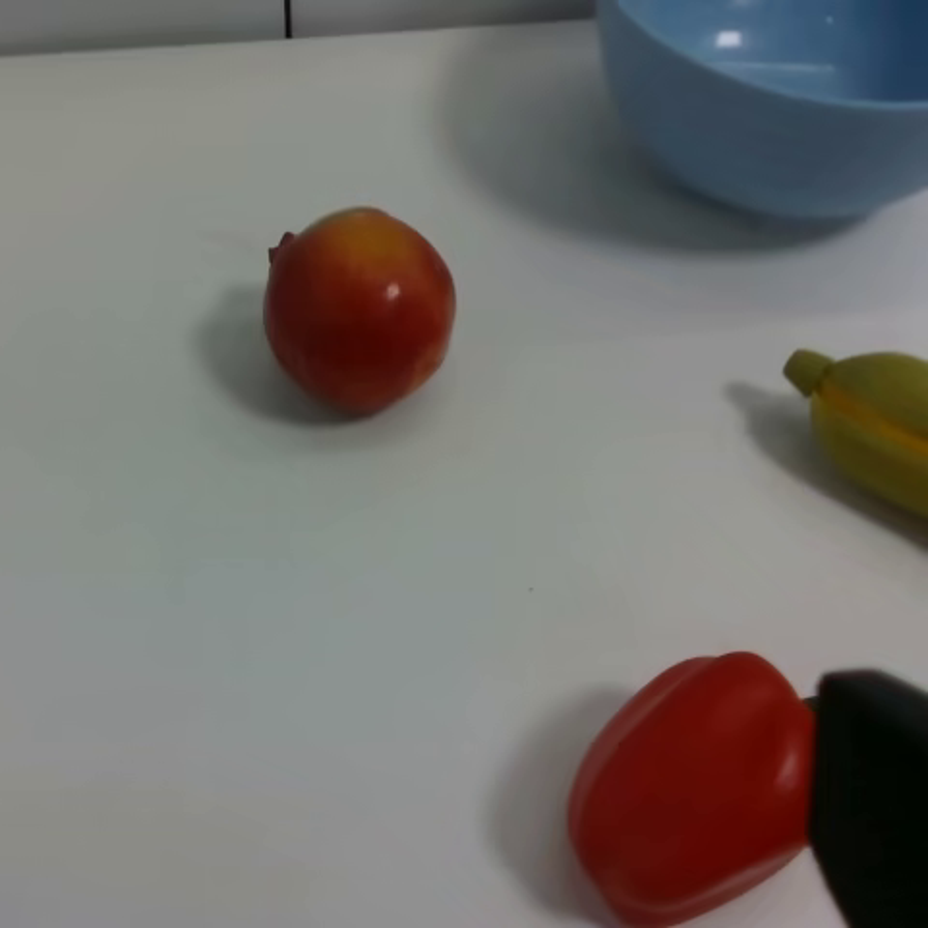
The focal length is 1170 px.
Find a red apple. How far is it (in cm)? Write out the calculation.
Position in the image: (360, 308)
Edges: (316, 223), (403, 398)
Span in pixels = sqrt((403 - 316)**2 + (398 - 223)**2) = 195 px
Actual span ~ 7.3 cm
Depth = focal length * actual span / span in pixels = 1170 * 7.3 / 195 = 43.8 cm
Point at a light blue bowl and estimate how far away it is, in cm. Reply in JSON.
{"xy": [774, 105], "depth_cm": 43.5}
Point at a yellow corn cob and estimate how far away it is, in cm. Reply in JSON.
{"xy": [869, 420], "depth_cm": 41.4}
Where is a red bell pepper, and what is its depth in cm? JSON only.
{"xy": [691, 785], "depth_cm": 31.0}
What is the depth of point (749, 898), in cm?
33.8
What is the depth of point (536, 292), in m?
0.51
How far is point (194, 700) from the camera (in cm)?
38.0
